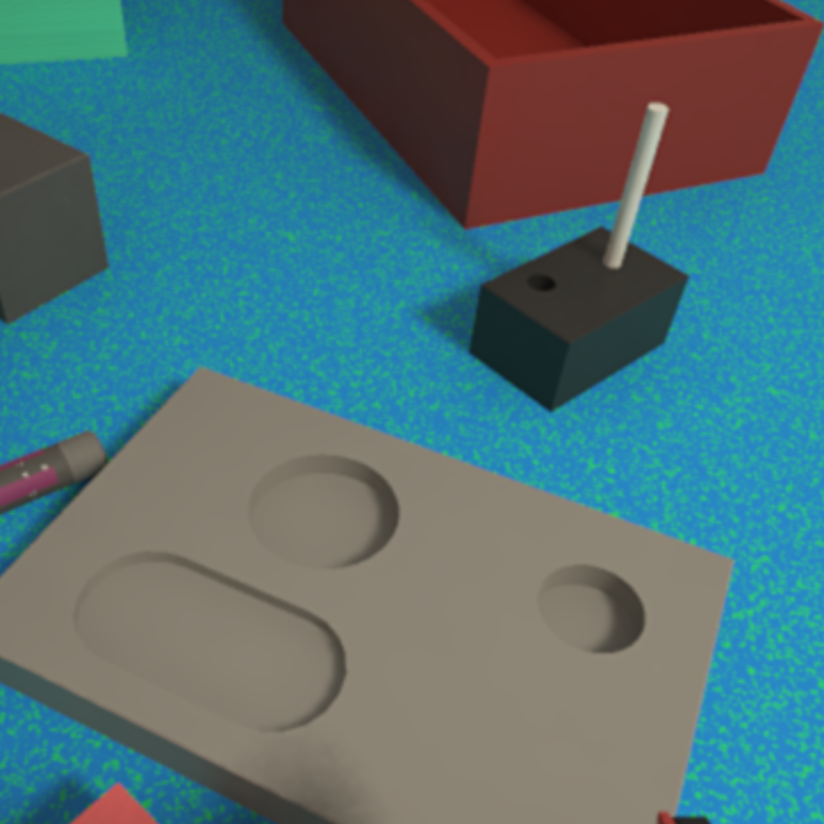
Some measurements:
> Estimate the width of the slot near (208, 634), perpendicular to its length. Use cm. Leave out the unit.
3
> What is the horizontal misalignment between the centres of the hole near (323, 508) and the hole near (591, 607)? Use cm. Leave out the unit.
8
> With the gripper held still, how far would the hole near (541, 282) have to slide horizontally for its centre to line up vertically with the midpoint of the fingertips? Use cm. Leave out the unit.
23
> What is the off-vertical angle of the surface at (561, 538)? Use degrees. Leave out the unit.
90
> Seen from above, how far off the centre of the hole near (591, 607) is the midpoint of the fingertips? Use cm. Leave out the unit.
12
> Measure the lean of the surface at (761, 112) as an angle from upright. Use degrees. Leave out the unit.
0
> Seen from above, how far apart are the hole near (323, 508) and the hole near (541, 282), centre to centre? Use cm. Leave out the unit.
12
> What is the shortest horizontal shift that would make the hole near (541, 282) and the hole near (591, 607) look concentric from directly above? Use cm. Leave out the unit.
12
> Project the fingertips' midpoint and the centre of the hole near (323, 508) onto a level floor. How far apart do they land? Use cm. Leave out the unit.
12
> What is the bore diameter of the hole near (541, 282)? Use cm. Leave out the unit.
1
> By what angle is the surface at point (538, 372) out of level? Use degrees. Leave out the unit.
90
